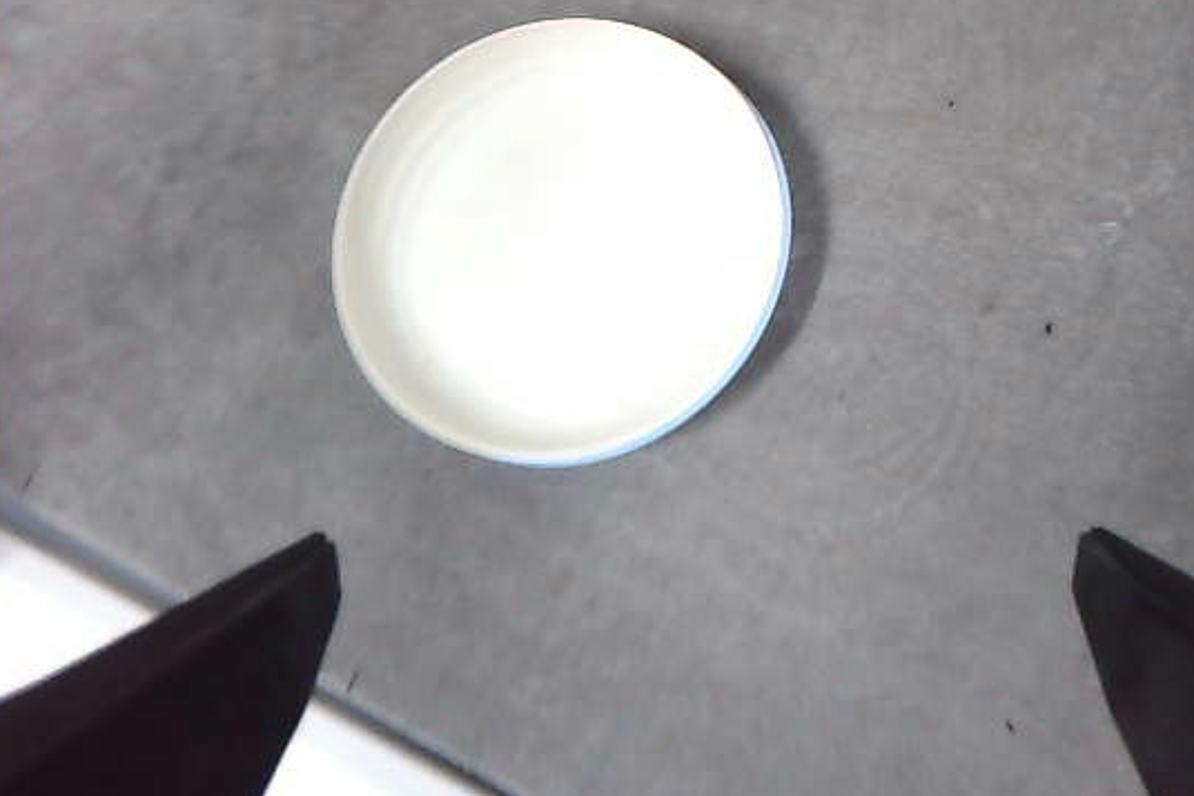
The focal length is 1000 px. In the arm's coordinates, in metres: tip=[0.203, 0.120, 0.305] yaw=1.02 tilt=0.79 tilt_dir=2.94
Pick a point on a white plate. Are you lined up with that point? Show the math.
White plate: at (562, 235)
Spot straight below the gripper: (951, 654)
Error right in the image ~ -0.157 m
Error up in the image ~ 0.181 m
Image right, in the arm's axes = (cos(yaw), sin(yaw)) = (cos(1.02), sin(1.02)) = (0.523, 0.852)
Image up, in the arm's axes = (-sin(yaw), cos(yaw)) = (-0.852, 0.523)
Move = error right * image right + error up * image up = -0.157 * (0.523, 0.852) + 0.181 * (-0.852, 0.523) = (-0.236, -0.039) m
Target = tip + move = (0.203, 0.120) + (-0.236, -0.039) = (-0.033, 0.081) m
Distance to move = sqrt((-0.236)**2 + (-0.039)**2) = 0.239 m
Lined up (within 0.02 m)? 0.239 >= 0.02, so no
